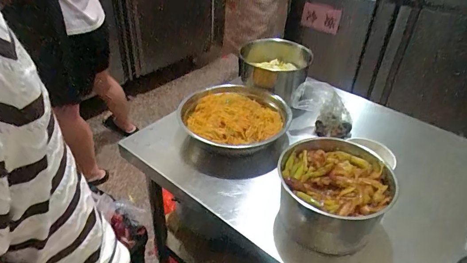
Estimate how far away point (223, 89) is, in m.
0.76
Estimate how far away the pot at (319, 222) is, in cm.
60.7
